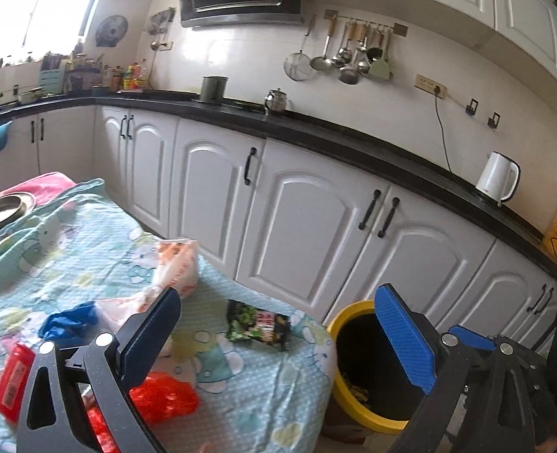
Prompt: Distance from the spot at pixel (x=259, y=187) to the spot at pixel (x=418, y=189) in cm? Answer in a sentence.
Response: I'd say 48.7 cm.

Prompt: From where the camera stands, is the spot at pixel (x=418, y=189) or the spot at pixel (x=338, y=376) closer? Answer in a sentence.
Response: The nearer one is the spot at pixel (x=338, y=376).

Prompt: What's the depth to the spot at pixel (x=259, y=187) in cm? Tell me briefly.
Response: About 76.9 cm.

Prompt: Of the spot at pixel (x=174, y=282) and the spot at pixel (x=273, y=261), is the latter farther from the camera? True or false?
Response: True.

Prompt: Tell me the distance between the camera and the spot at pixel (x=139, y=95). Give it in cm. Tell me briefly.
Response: Approximately 90.6 cm.

